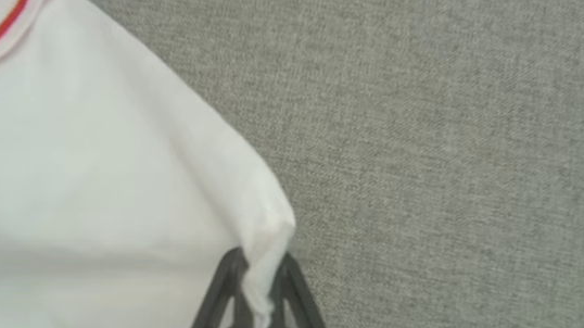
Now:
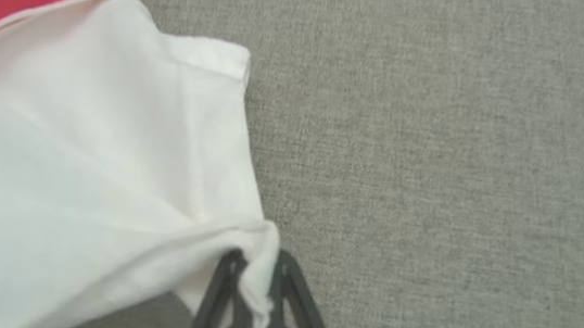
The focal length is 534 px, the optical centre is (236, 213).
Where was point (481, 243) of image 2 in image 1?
out of view
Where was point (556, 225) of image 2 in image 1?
out of view
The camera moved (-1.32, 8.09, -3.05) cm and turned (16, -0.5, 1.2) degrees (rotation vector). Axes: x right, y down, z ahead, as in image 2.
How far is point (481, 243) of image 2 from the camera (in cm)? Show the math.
Same point in image 1: out of view, so can't triangulate
Depth ≈ 15.0 cm
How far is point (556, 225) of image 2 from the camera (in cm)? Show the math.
Same point in image 1: out of view, so can't triangulate
Depth ≈ 15.3 cm
